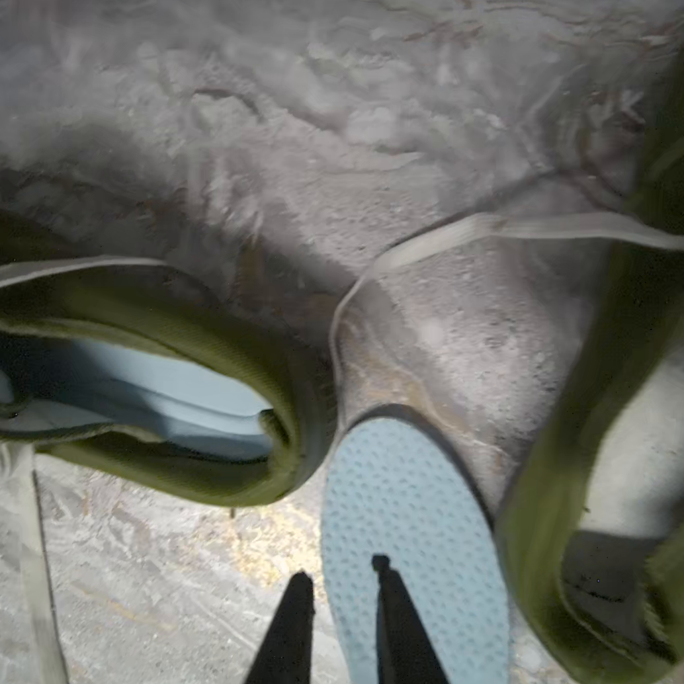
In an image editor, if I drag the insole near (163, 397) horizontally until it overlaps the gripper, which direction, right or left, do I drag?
right

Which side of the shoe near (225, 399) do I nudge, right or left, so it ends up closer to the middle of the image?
left

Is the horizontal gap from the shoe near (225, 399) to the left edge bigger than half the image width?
no

